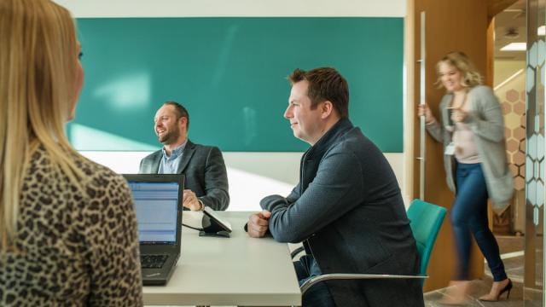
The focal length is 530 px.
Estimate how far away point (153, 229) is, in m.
1.75
